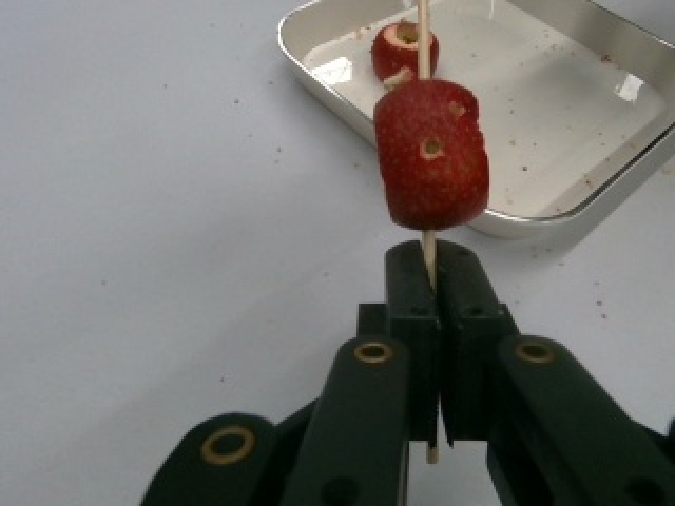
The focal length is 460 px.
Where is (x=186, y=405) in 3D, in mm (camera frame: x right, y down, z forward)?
(-41, 42, 128)

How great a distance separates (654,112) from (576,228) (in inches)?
3.41

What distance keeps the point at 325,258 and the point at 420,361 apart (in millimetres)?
82

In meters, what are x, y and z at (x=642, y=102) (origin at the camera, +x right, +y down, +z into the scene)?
(0.142, -0.071, 0.200)

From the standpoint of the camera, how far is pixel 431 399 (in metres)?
0.077

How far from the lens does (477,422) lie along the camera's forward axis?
0.074 m

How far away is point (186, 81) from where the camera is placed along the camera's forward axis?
0.205m

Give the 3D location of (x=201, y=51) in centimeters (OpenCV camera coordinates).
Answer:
(-6.2, -9.3, 21.8)

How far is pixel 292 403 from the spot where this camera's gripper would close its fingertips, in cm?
5.0

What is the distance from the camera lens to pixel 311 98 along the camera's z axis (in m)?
0.200

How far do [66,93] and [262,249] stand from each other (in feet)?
0.384

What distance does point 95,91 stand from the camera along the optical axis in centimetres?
20.1

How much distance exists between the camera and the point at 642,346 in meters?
0.136

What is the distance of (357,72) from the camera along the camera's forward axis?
20.7 cm

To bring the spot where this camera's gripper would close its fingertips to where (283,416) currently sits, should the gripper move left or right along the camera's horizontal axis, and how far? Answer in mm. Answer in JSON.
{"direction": "left", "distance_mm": 35}

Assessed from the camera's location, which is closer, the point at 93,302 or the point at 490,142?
the point at 93,302

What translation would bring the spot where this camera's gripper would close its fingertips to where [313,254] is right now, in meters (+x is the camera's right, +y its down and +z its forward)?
(-0.028, -0.007, 0.044)

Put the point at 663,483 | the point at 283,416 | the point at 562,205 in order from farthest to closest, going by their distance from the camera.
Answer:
the point at 562,205
the point at 283,416
the point at 663,483

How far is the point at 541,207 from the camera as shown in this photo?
16.4cm

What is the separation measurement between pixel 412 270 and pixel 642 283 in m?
0.109

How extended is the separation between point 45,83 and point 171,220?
0.319 feet

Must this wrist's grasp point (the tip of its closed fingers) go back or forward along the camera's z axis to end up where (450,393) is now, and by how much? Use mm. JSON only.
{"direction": "back", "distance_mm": 35}

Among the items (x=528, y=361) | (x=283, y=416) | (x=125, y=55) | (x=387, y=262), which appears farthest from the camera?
(x=125, y=55)

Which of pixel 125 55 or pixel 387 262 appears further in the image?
pixel 125 55

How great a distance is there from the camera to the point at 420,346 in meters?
0.076

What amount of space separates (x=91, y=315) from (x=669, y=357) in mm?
178

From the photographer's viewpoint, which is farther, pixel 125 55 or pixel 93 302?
pixel 125 55
